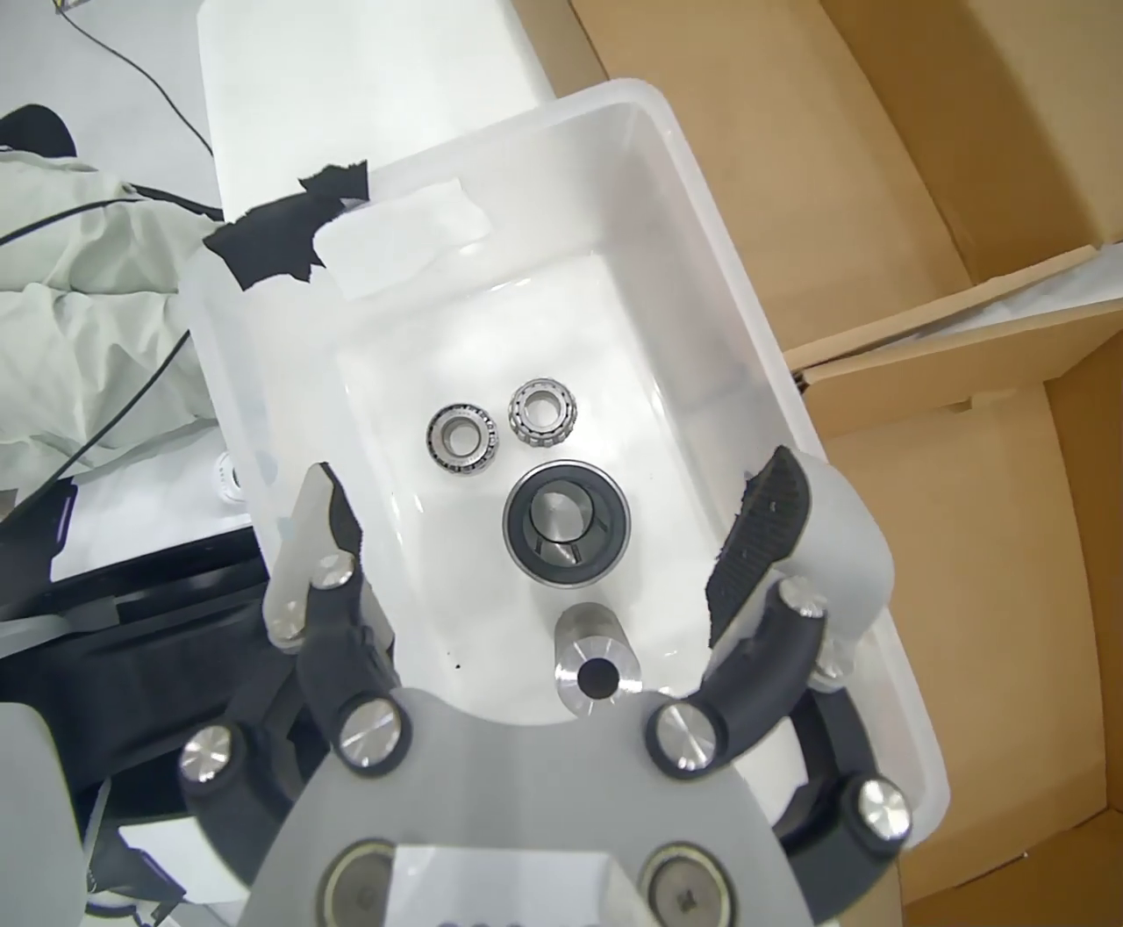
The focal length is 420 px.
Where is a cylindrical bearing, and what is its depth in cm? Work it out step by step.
Pixel: (461, 435)
Opposite edges: (426, 438), (497, 438)
Size in the image = 497 - 426 = 71 px
True size ≈ 3.8 cm
Distance = focal length * true size / size in the image = 420 * 3.8 / 71 = 22.5 cm
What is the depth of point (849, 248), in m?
0.23
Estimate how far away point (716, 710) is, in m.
0.06
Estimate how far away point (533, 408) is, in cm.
23.2
